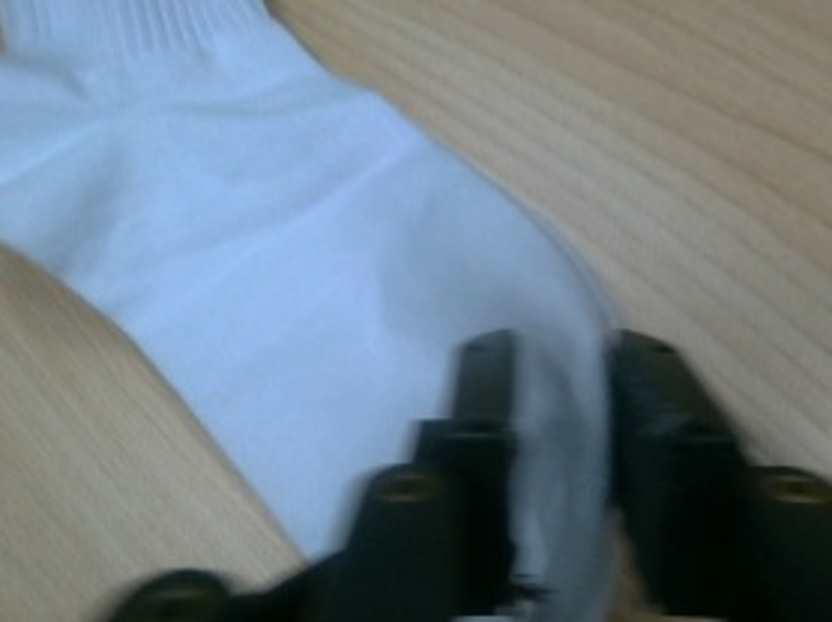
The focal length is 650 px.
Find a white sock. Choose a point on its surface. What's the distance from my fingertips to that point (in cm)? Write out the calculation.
Where the fingertips would meet: pixel (550, 396), depth ≈ 11.2 cm
White sock: pixel (219, 186), depth ≈ 15.4 cm
Forward = object depth - fingertip depth = 15.4 - 11.2 = 4.2 cm
Right of the fingertips ≈ -7.5 cm
Down from the fingertips ≈ -4.7 cm
Distance = √(forward² + right² + down²) = √(4.2² + (-7.5)² + (-4.7)²) = 9.8 cm
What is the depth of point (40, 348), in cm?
15.6
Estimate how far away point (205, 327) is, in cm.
14.4
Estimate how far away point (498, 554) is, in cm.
7.8
